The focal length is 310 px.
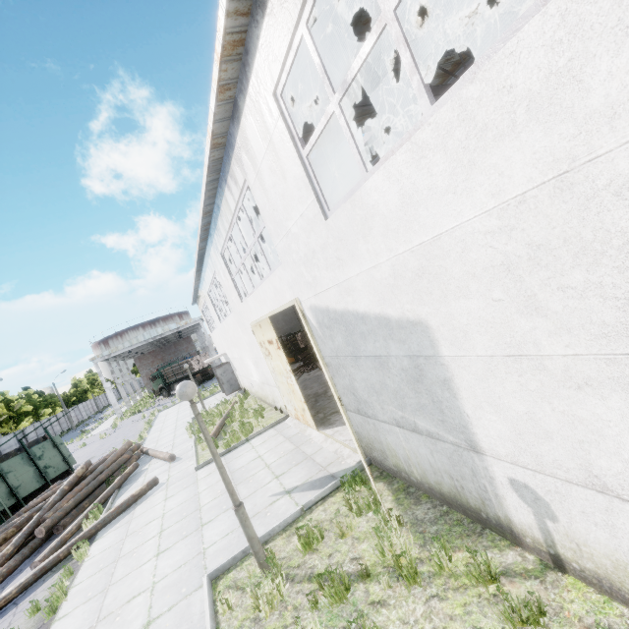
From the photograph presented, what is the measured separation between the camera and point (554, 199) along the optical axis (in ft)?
7.33

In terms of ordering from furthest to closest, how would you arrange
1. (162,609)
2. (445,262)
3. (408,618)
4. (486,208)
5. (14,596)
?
(14,596) > (162,609) > (408,618) > (445,262) > (486,208)

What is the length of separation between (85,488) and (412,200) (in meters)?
15.6

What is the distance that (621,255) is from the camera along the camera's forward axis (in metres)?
2.04

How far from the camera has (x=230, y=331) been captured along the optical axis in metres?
17.4

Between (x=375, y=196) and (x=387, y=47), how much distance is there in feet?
18.4

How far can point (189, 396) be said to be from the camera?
4832 millimetres

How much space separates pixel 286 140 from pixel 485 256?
367cm

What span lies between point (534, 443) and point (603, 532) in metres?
0.87

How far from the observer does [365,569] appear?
4359 millimetres

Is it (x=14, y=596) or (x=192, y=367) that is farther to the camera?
(x=192, y=367)

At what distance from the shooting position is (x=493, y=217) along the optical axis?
8.70ft

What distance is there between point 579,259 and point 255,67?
5.26m

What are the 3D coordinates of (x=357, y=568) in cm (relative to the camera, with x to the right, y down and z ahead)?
(62, 371, 459)

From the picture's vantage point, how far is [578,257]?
2.25 m

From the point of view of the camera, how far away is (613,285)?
7.00ft

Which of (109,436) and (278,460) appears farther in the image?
(109,436)

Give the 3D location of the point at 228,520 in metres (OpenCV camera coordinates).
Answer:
(-1.97, 4.72, 7.21)

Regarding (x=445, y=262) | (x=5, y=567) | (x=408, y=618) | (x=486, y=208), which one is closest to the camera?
(x=486, y=208)

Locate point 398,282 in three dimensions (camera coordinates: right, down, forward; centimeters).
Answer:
(107, -41, 399)

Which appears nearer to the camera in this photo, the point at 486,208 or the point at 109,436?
the point at 486,208

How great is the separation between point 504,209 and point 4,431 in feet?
207

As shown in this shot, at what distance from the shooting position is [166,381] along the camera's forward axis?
40.1 metres
